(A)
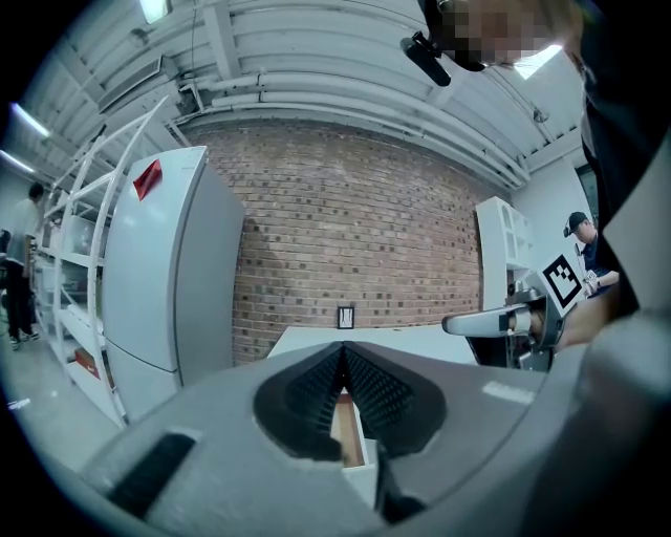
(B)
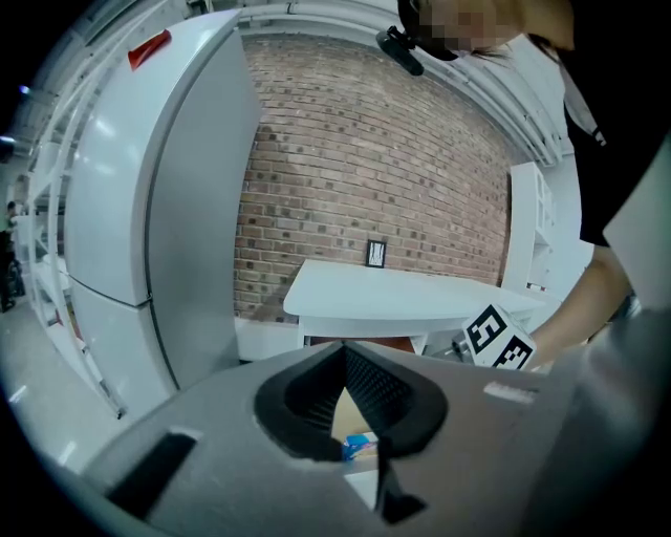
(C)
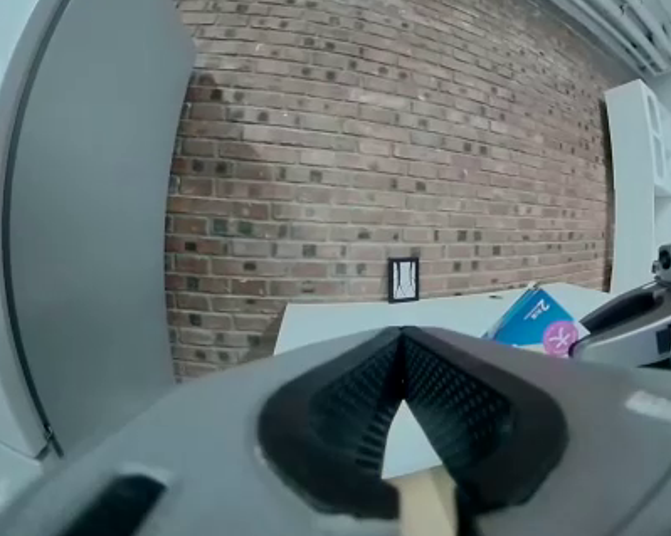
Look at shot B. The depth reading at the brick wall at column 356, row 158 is 30 inches.
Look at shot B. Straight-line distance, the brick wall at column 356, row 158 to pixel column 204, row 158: 28 inches.
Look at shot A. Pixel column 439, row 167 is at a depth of 54 inches.
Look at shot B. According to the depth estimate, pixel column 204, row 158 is 13 inches from the camera.
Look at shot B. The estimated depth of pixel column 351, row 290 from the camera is 15 inches.
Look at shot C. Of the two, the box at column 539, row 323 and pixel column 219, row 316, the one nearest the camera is the box at column 539, row 323.
